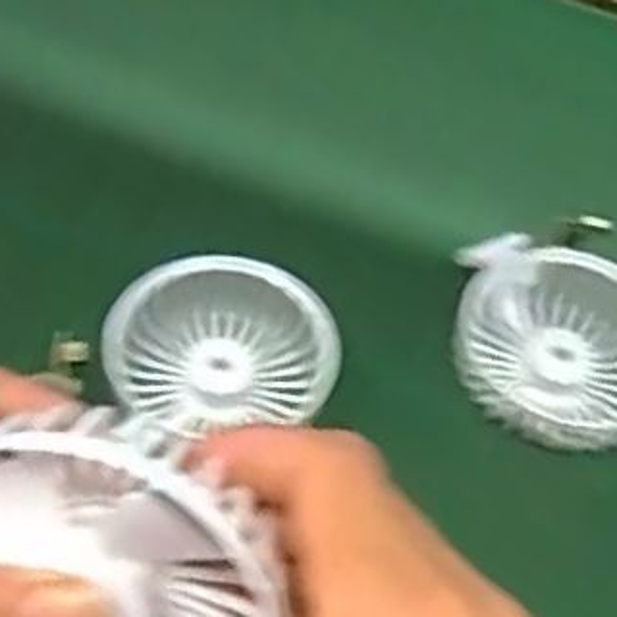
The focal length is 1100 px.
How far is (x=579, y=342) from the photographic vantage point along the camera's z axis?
488 millimetres

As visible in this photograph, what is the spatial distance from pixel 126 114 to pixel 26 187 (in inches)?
4.28

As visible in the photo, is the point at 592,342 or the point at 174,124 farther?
the point at 174,124

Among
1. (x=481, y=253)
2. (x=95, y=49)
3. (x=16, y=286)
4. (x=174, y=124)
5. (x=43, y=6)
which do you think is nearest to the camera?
(x=481, y=253)

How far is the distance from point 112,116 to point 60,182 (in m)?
0.073

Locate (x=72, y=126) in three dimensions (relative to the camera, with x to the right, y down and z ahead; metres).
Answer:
(-0.183, -0.141, 0.853)

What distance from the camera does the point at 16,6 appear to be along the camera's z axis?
2.314 feet

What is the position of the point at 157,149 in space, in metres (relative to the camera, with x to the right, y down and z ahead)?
(-0.126, -0.132, 0.918)

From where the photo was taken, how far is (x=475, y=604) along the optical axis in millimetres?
199

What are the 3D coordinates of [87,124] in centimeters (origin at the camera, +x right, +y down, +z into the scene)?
(-17.3, -14.5, 86.5)

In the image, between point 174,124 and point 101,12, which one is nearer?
point 101,12

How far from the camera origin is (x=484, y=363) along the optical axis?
0.473 m

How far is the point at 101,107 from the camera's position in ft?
2.821

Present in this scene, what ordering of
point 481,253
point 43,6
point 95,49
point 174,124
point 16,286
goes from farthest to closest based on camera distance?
1. point 16,286
2. point 174,124
3. point 95,49
4. point 43,6
5. point 481,253

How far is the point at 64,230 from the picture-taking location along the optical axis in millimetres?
947

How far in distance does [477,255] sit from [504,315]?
1.21 inches

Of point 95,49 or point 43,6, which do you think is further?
point 95,49

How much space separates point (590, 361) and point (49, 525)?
30.4cm

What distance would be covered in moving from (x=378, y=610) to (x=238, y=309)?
0.303 meters

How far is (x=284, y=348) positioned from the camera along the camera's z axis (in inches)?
18.83

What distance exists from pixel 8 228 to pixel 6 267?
0.047m

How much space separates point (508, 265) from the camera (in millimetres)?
494

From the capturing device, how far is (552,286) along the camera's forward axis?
0.507 m
